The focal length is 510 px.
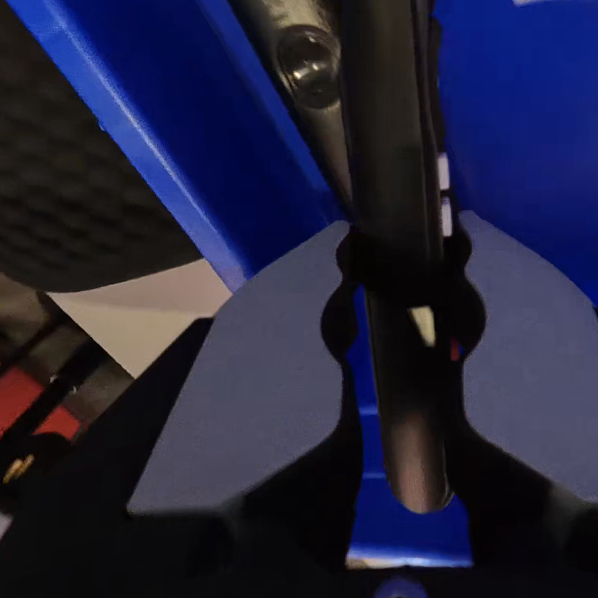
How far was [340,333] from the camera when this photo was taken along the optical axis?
10.5cm

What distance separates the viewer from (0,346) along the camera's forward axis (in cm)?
223.1

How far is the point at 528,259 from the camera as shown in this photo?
0.102m

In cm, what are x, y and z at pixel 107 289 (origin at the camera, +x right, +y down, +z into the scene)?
(-10.2, -0.9, 31.7)

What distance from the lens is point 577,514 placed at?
59mm

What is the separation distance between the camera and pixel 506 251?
0.105 m

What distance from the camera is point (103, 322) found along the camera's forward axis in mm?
346

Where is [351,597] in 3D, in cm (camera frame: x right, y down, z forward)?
(0.6, 3.0, 5.4)

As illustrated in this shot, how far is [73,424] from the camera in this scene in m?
2.149

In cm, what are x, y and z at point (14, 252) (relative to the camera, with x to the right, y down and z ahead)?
(-13.7, -2.7, 29.3)

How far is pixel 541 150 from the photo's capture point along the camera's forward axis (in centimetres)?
15.4

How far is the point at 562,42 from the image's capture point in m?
0.130
